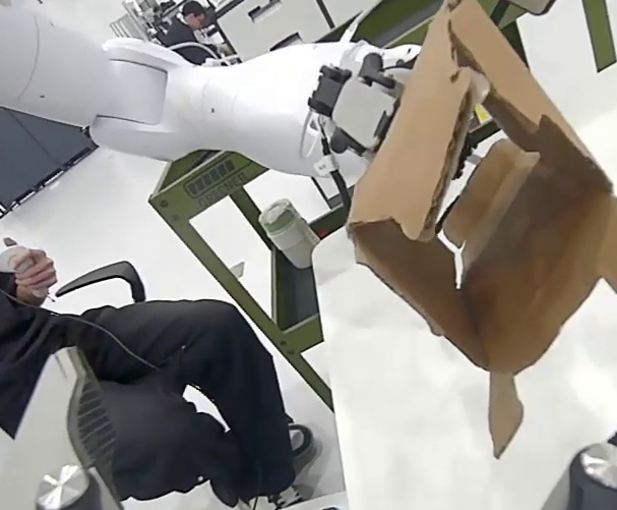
<question>Which has the larger depth value, the spot at [554, 46] or the spot at [177, 488]?</question>
<answer>The spot at [554, 46]</answer>
<question>What's the distance to the spot at [425, 437] from the camera position? Answer in meters.</question>
<answer>~0.404 metres</answer>
<question>Give me the range from the camera to the spot at [284, 266]. Answer in meters.</question>
<answer>~1.069 metres</answer>
<question>Compute the depth of the spot at [222, 393] in camera coordinates. Answer in meters.</question>
<answer>~0.956 metres</answer>
<question>what is distance of the spot at [82, 284] to the camera
Answer in meters.</question>
<answer>~1.120 metres</answer>
